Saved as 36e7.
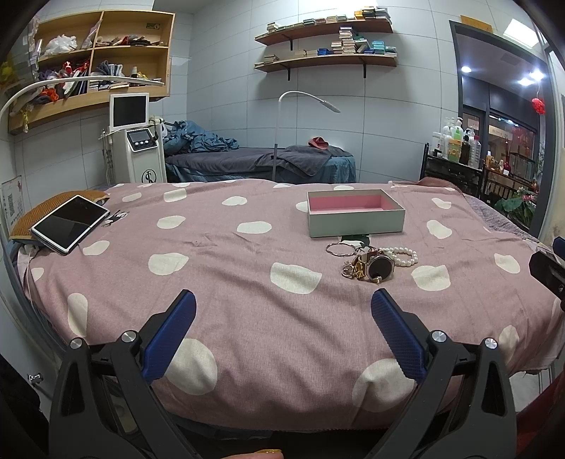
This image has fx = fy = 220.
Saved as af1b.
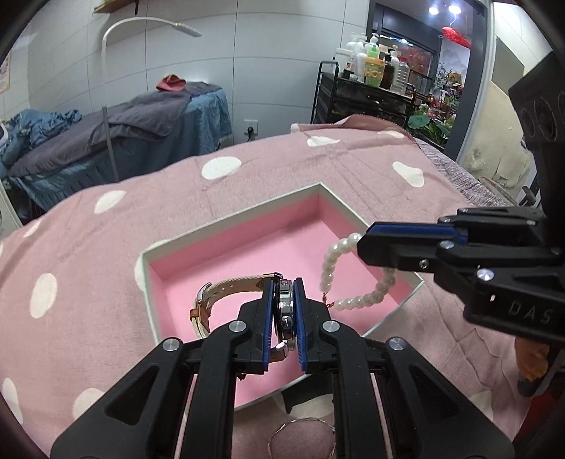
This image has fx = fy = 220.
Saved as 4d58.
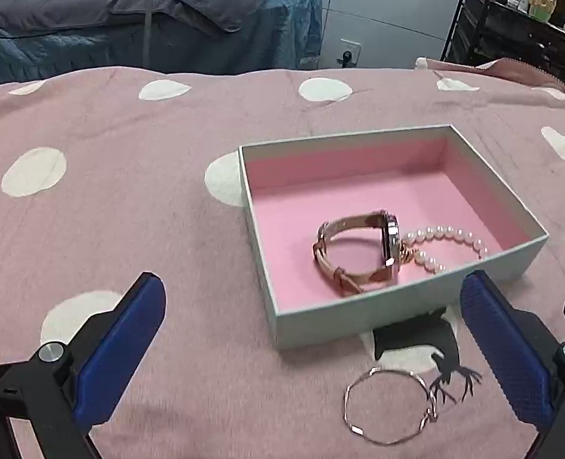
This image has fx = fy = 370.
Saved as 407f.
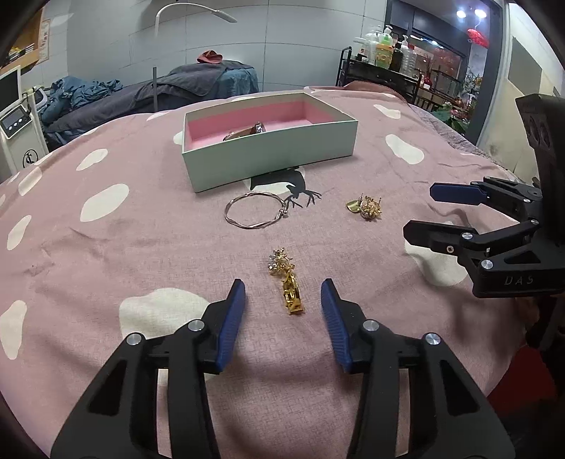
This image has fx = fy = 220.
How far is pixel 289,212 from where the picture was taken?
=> 19.0 centimetres
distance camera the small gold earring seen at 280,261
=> 14.2 centimetres
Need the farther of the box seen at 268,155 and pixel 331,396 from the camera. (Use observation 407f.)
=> the box seen at 268,155
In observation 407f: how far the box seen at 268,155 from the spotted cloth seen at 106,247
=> 18.4 centimetres
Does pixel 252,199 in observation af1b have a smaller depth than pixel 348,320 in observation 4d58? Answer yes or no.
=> no
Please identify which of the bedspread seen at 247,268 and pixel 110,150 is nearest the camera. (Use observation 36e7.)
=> the bedspread seen at 247,268
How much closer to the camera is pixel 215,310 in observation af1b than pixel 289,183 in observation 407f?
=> 3.8 centimetres
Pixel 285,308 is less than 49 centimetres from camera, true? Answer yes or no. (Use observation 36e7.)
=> yes
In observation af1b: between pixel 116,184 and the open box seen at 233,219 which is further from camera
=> pixel 116,184
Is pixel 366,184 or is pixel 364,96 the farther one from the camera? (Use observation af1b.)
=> pixel 364,96
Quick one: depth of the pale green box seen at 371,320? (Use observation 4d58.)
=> 21.6 centimetres
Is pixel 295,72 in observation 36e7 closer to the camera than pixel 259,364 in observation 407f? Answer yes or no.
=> no
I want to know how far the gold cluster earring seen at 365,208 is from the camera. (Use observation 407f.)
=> 18.0 centimetres
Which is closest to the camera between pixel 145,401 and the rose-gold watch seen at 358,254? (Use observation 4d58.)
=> pixel 145,401
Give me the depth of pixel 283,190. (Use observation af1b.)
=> 29.5 centimetres
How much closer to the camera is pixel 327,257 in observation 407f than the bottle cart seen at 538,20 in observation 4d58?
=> 49.1 centimetres
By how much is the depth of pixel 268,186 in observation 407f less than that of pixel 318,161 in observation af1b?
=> 12.6 centimetres
